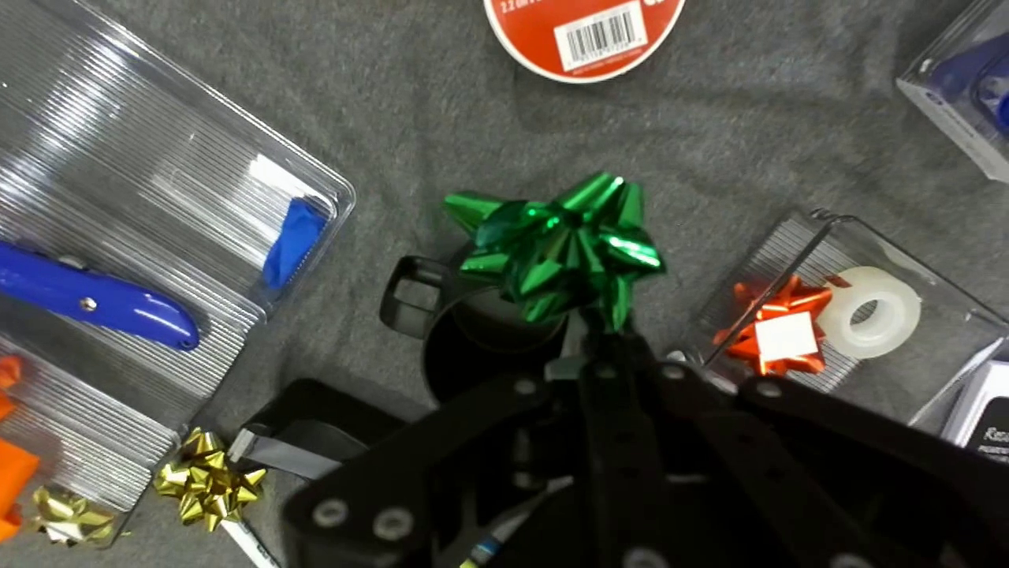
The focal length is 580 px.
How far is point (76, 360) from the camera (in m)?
0.32
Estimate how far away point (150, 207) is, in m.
0.34
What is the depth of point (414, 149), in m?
0.33
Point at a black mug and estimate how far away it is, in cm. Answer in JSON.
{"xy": [485, 344], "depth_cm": 35.2}
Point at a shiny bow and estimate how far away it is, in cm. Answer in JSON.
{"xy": [198, 480], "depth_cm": 38.5}
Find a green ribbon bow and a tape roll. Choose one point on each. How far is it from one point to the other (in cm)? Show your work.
Green ribbon bow: at (565, 251), depth: about 14.6 cm
Tape roll: at (863, 340), depth: about 35.3 cm
Offset across the image: about 20.8 cm
Depth offset = 35.3 - 14.6 = 20.7 cm
Straight-line distance = sqrt(offset across the image^2 + depth offset^2) = sqrt(20.8^2 + 20.7^2) = 29.3 cm
